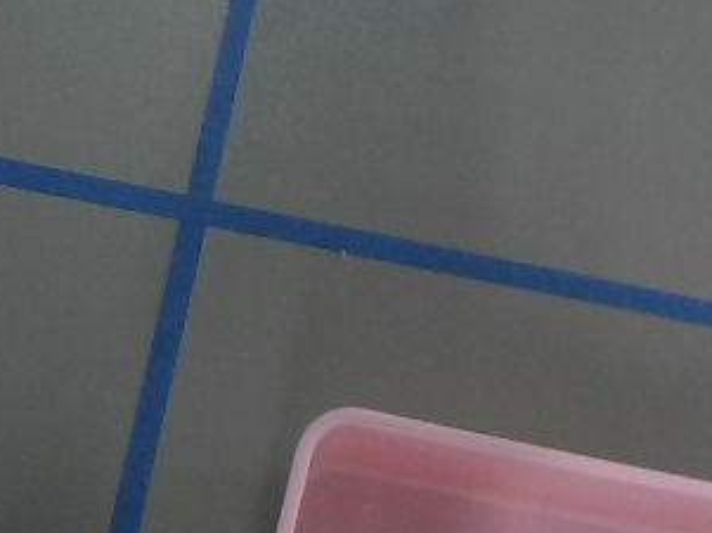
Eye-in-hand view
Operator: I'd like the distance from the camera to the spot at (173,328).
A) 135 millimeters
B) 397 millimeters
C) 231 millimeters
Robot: B) 397 millimeters
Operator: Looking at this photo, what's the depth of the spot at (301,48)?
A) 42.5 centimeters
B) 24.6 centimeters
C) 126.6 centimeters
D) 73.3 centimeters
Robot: A) 42.5 centimeters
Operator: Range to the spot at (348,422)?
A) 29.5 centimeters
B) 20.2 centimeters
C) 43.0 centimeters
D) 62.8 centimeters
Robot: A) 29.5 centimeters
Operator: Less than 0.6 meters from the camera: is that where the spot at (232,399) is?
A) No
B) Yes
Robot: B) Yes
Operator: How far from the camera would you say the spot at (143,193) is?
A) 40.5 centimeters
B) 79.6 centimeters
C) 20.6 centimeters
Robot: A) 40.5 centimeters
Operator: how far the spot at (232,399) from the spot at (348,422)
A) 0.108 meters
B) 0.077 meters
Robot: A) 0.108 meters
